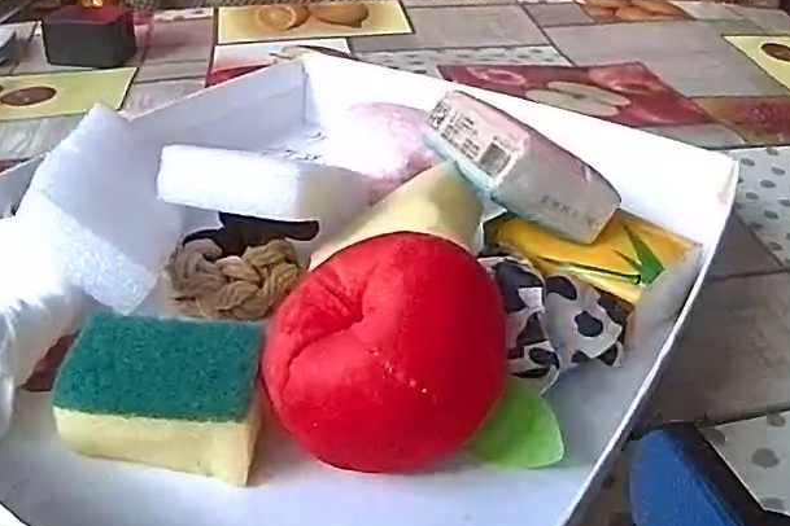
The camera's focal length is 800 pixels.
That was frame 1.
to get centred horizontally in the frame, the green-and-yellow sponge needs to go right.
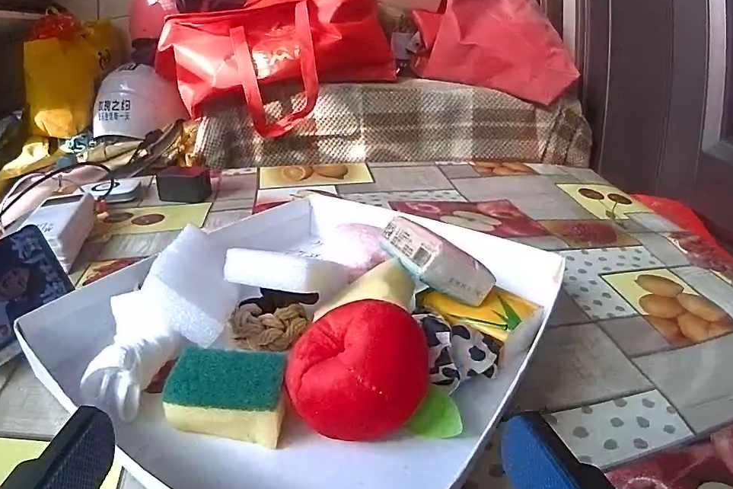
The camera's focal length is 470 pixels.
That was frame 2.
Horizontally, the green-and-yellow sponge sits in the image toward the left.
